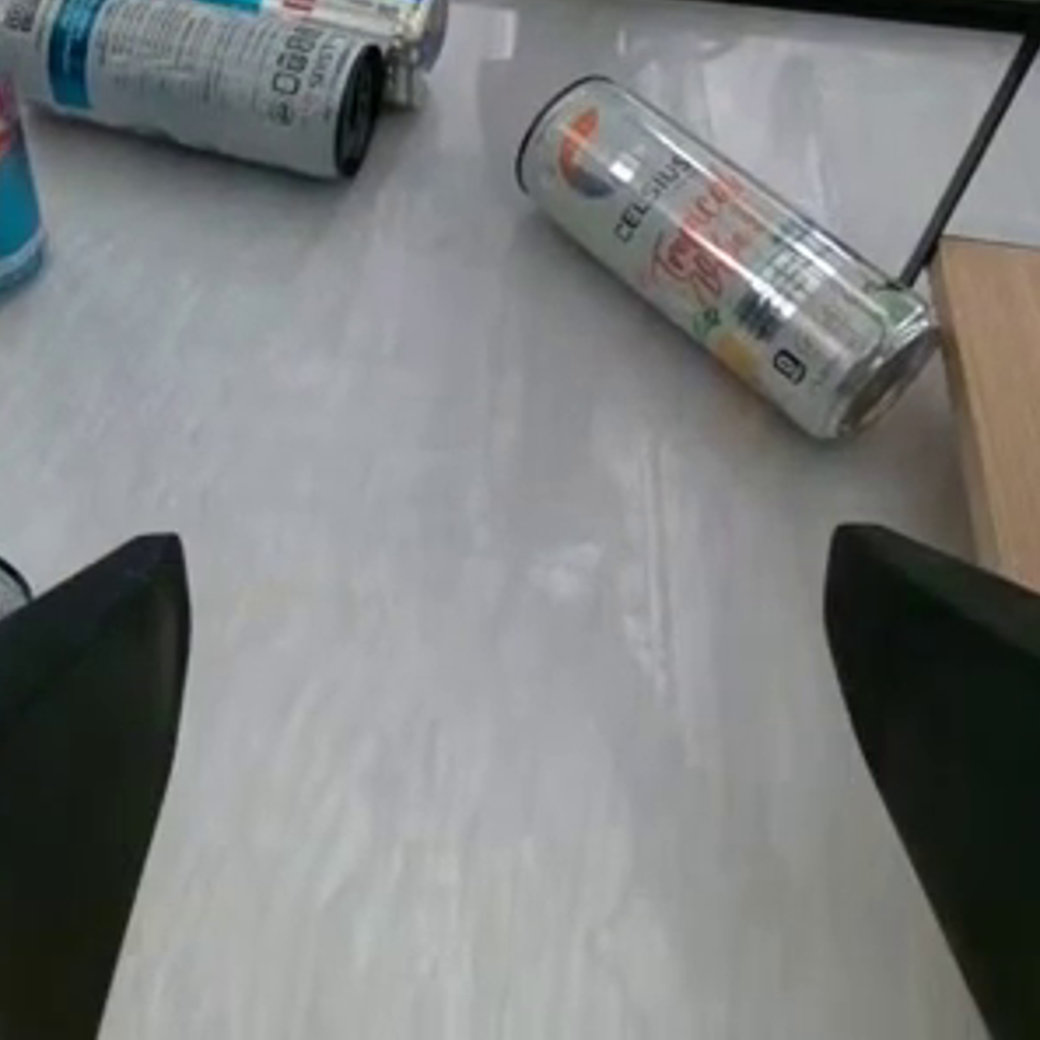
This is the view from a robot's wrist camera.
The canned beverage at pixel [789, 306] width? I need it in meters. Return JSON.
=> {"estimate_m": 0.053}
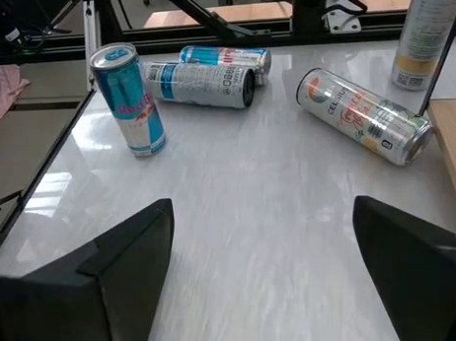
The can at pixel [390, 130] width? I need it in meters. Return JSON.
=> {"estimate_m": 0.053}
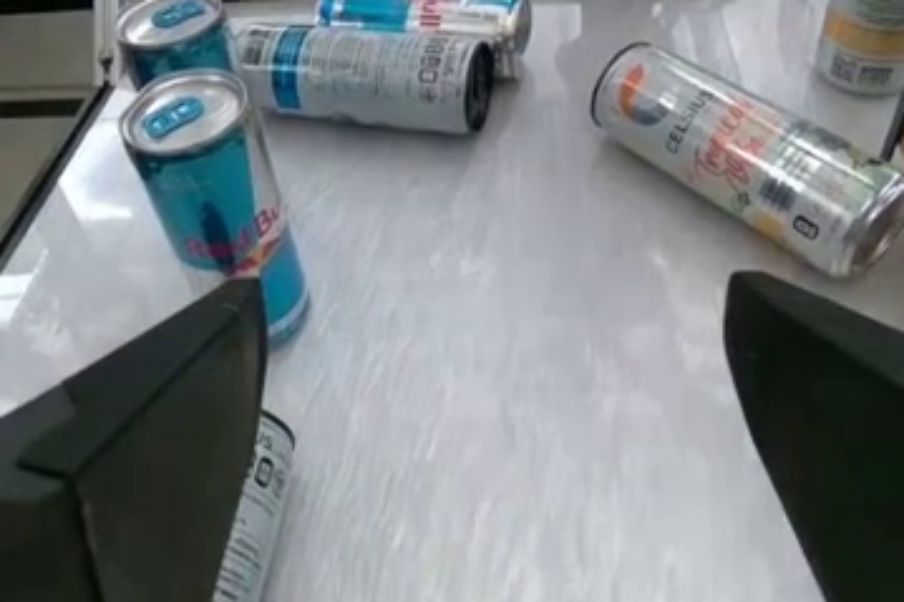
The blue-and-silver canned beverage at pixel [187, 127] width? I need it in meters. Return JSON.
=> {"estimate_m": 0.050}
